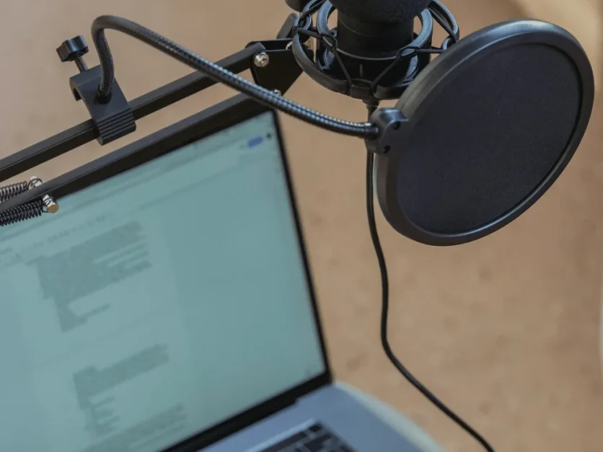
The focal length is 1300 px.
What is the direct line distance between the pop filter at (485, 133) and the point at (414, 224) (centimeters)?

6.9

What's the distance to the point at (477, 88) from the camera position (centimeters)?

74.5

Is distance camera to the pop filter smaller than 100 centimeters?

yes

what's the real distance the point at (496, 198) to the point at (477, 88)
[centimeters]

9.5

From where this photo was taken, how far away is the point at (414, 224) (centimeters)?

77.8

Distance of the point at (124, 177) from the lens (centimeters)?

98.4

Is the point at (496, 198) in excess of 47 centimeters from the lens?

yes

